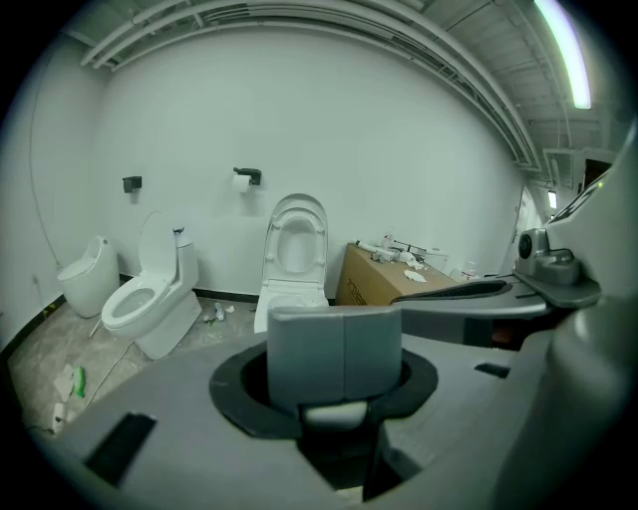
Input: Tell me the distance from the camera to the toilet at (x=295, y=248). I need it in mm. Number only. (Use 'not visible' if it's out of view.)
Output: 920
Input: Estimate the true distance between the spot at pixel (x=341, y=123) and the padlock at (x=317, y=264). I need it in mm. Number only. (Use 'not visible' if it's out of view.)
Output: not visible
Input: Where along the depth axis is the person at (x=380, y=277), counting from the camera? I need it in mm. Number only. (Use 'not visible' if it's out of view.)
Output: not visible
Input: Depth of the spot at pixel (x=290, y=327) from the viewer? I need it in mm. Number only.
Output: 62
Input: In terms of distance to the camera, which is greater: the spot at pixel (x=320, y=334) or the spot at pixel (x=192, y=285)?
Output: spot at pixel (x=192, y=285)
